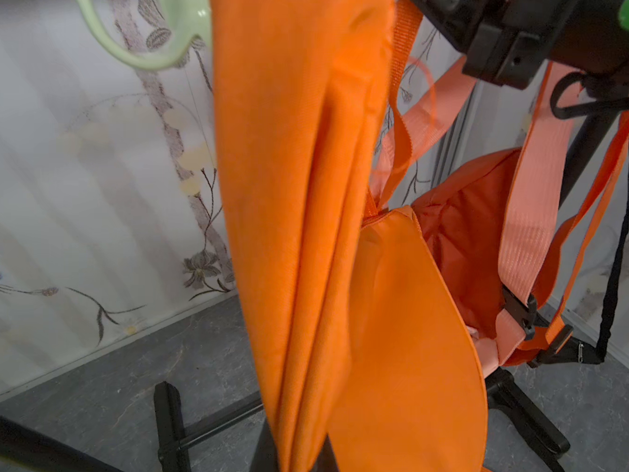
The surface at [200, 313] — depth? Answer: 68.7 centimetres from the camera.
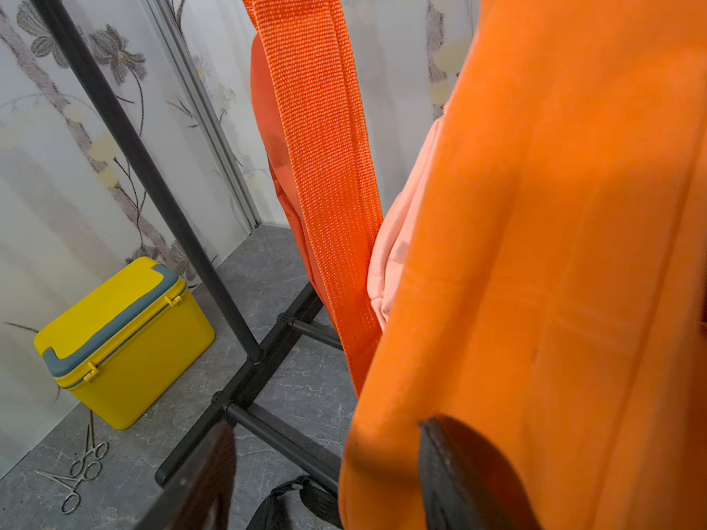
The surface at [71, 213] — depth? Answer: 62.2 centimetres from the camera.
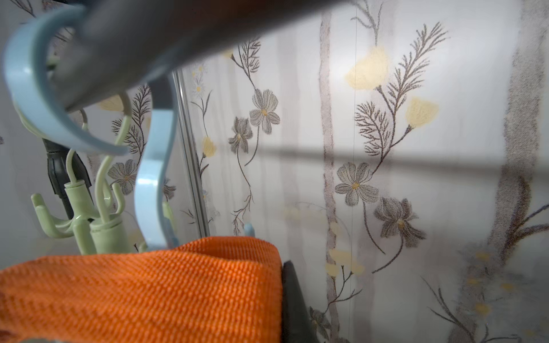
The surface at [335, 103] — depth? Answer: 42.2 centimetres from the camera.
